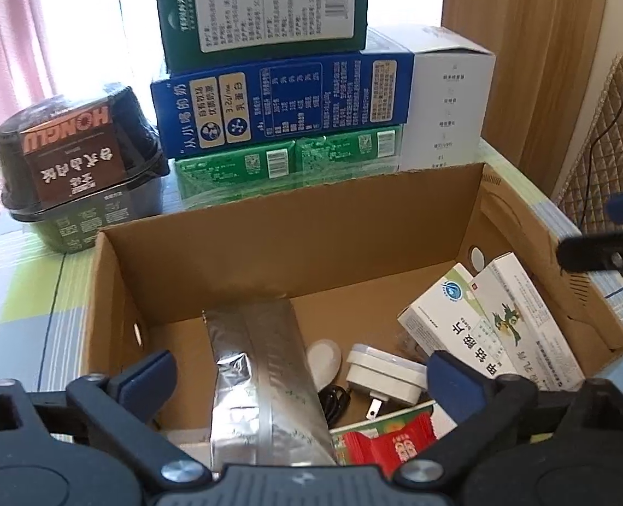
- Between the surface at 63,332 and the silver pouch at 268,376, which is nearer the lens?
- The silver pouch at 268,376
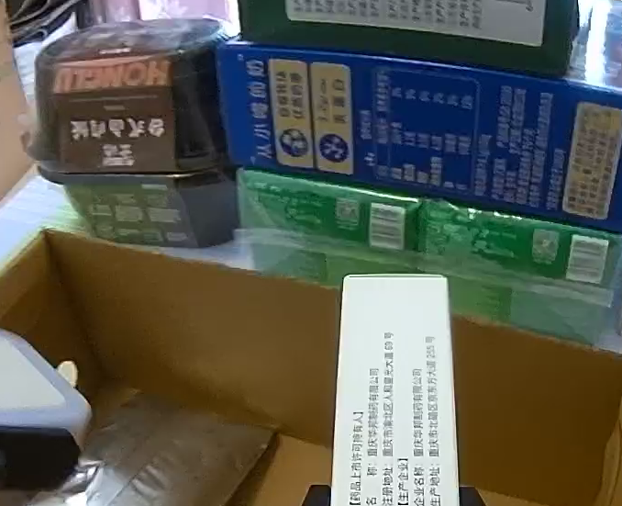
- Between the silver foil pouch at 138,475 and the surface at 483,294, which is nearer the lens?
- The silver foil pouch at 138,475
